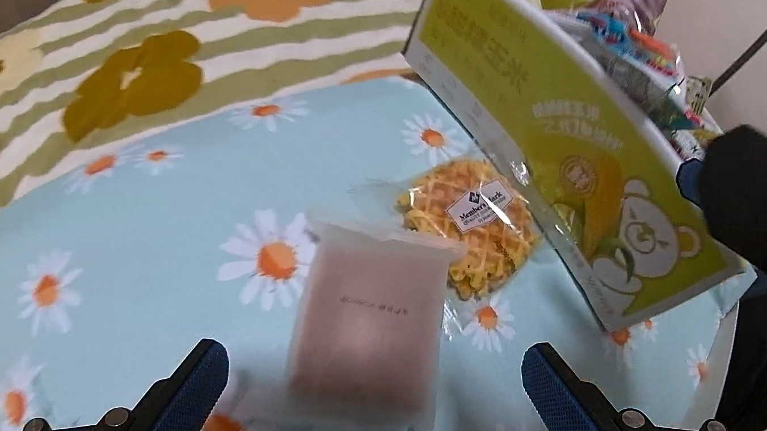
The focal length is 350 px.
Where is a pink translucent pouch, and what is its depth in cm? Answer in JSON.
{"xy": [365, 338], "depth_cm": 14.8}
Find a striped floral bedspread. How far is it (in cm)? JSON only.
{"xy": [167, 44], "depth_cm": 49.4}
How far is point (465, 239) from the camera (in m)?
0.198
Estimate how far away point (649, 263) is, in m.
0.170
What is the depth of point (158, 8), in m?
0.549
